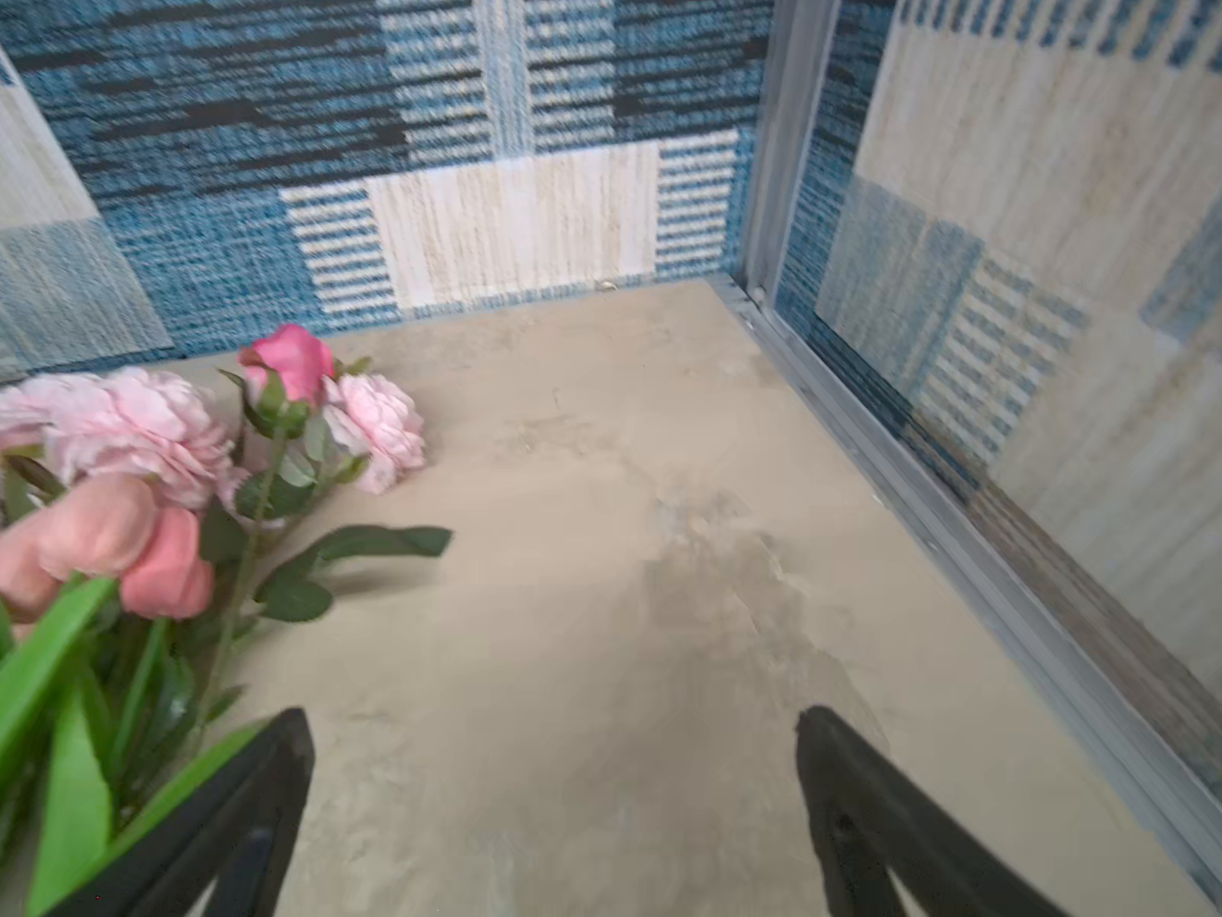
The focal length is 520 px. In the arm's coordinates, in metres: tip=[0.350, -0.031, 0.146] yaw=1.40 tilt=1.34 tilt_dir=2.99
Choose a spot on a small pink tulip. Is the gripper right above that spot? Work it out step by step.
Small pink tulip: pixel (171, 581)
Spot straight below the gripper: below the image
Gap right in the image ≈ -0.173 m
Gap up in the image ≈ 0.096 m
Image right, in the arm's axes = (cos(yaw), sin(yaw)) = (cos(1.40), sin(1.40)) = (0.170, 0.985)
Image up, in the arm's axes = (-sin(yaw), cos(yaw)) = (-0.985, 0.170)
Move = gap right * image right + gap up * image up = -0.173 * (0.170, 0.985) + 0.096 * (-0.985, 0.170) = (-0.124, -0.154) m
New position = tip + move = (0.350, -0.031) + (-0.124, -0.154) = (0.226, -0.185) m
Distance to move = sqrt((-0.124)^2 + (-0.154)^2) = 0.198 m
Lined up (within 0.02 m)? 0.198 >= 0.02, so no
